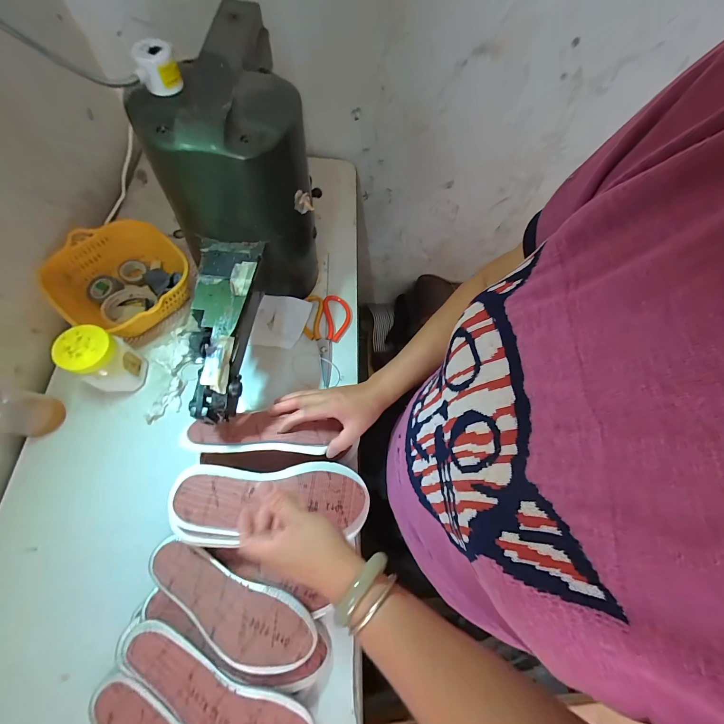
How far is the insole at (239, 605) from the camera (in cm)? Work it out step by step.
Opposite edges: (150, 568), (313, 653)
Actual size ~ 24.0 cm
Size in the image = sqrt((313 - 150)**2 + (653 - 568)**2) = 184 px
Focal length ~ 310 px
Depth = focal length * actual size / size in the image = 310 * 24.0 / 184 = 40.4 cm
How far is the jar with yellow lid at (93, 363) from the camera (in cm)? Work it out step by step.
Opposite edges: (59, 335), (144, 383)
Actual size ~ 15.5 cm
Size in the image = sqrt((144 - 59)**2 + (383 - 335)**2) = 98 px
Depth = focal length * actual size / size in the image = 310 * 15.5 / 98 = 49.0 cm
